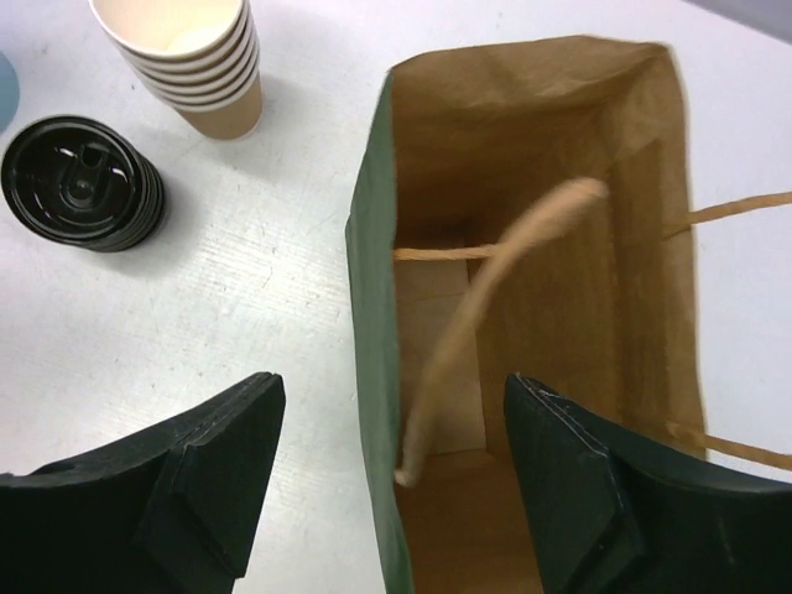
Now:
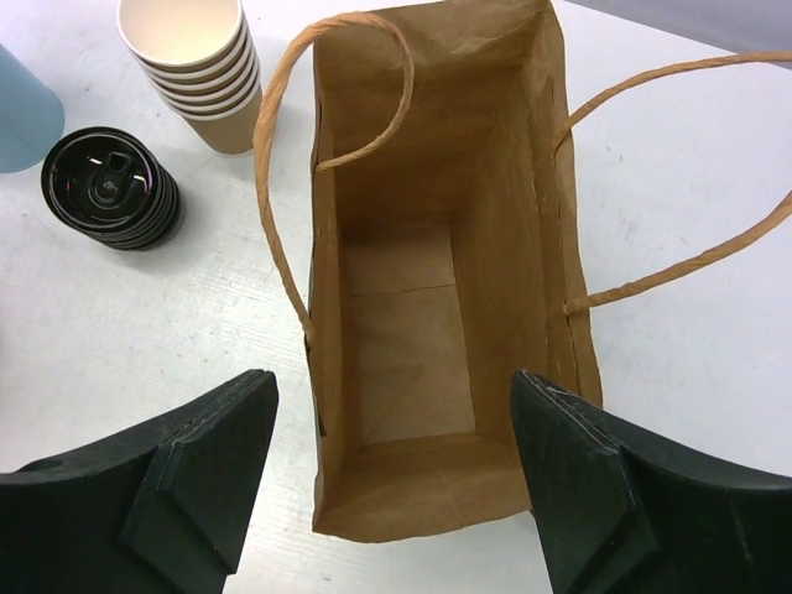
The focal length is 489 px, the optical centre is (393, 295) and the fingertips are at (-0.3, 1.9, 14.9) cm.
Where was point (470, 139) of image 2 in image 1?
[517, 163]
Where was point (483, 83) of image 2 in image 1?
[558, 119]
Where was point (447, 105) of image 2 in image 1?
[505, 136]
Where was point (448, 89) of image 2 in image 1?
[515, 123]
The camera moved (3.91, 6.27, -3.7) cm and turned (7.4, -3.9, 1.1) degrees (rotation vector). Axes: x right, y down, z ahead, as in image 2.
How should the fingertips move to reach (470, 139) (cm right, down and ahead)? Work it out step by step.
Match in image 1: (517, 163)
Lens distortion: small
Corrected for the turn = (517, 163) rotated by (-7.4, 3.9, -1.1) degrees = (547, 224)
Shift in y = 224 - 139 = 85 px
Pixels from centre = 224 - 295 = -71 px
Depth = (focal length × move down - pixels from centre × move ahead) / shift = (489 × 6.27 - (-71) × (-3.7)) / 85 = (3066.03 - 262.7) / 85 = 2803.33 / 85 = 33.0 cm
Right of the camera = (x - centre x) × depth / focal length = (470 - 393) × 33.0 / 489 = 5.2 cm
Down from the camera = (y - centre y) × depth / focal length = (139 - 295) × 33.0 / 489 = -10.5 cm
From the fingertips = (right, down, depth) - fingertips = (5.2, -10.5, 33.0) - (-0.3, 1.9, 14.9) = (5.5, -12.4, 18.1) cm
Would closing now pinch that exact spot? no
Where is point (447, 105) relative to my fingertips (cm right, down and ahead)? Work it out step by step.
Match in image 1: (505, 136)
Lens distortion: small
Corrected for the turn = (505, 136) rotated by (-7.4, 3.9, -1.1) degrees = (534, 199)
Shift in y = 199 - 105 = 94 px
Pixels from centre = 199 - 295 = -96 px
Depth = (focal length × move down - pixels from centre × move ahead) / shift = (489 × 6.27 - (-96) × (-3.7)) / 94 = (3066.03 - 355.2) / 94 = 2710.83 / 94 = 28.8 cm
Right of the camera = (x - centre x) × depth / focal length = (447 - 393) × 28.8 / 489 = 3.2 cm
Down from the camera = (y - centre y) × depth / focal length = (105 - 295) × 28.8 / 489 = -11.2 cm
From the fingertips = (right, down, depth) - fingertips = (3.2, -11.2, 28.8) - (-0.3, 1.9, 14.9) = (3.5, -13.1, 13.9) cm
Would closing now pinch that exact spot? no
